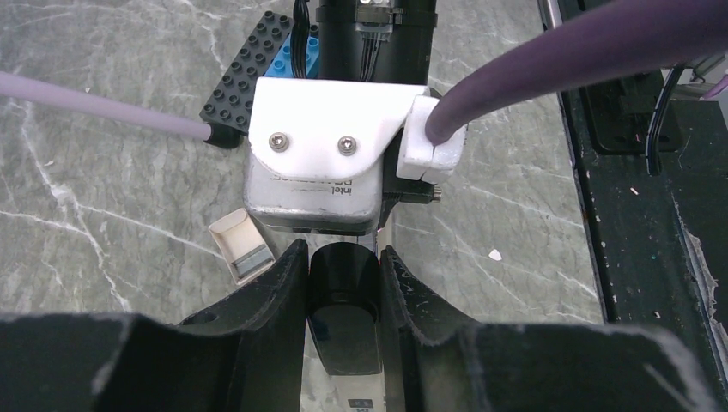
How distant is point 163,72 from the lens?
1.147ft

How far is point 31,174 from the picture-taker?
1.040 ft

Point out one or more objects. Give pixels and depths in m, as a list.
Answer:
- black studded plate (240, 77): 0.334 m
- blue brick (280, 66): 0.308 m

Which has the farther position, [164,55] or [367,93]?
[164,55]

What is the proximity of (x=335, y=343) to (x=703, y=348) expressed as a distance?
0.282m

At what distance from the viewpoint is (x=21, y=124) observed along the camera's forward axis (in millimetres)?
334

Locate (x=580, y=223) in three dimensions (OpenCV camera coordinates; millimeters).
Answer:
(173, 12, 292)

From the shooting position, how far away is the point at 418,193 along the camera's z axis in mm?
109

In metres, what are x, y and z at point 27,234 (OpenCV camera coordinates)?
(-0.274, 0.022, 0.299)

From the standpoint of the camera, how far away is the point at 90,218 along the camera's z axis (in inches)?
11.93

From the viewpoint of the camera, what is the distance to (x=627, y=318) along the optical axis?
26.7 centimetres

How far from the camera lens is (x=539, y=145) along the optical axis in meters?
0.315

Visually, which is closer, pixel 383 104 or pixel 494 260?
pixel 383 104

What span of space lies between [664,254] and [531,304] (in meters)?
0.112

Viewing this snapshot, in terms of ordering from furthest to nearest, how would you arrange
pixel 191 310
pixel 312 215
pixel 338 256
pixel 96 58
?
pixel 96 58 > pixel 191 310 > pixel 338 256 > pixel 312 215

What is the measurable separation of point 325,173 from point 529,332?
7.9 cm

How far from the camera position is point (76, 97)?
227 millimetres

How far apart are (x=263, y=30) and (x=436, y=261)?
0.868ft
